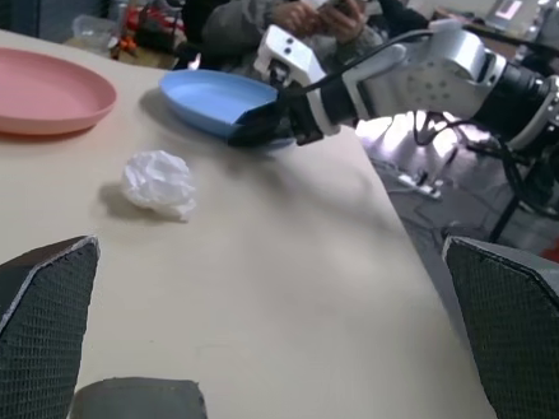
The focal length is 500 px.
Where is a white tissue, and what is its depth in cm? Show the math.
Pixel: (155, 182)
Edge pixels: (125, 169), (194, 194)
Apparent size = √((194 − 125)² + (194 − 169)²) = 73 px
Actual size ≈ 5.6 cm
Depth = focal length × actual size / apparent size = 500 × 5.6 / 73 = 38.4 cm
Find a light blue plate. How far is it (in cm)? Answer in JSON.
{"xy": [209, 99], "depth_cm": 63.7}
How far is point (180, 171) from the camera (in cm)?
38.2
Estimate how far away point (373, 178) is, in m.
0.57
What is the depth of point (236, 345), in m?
0.28
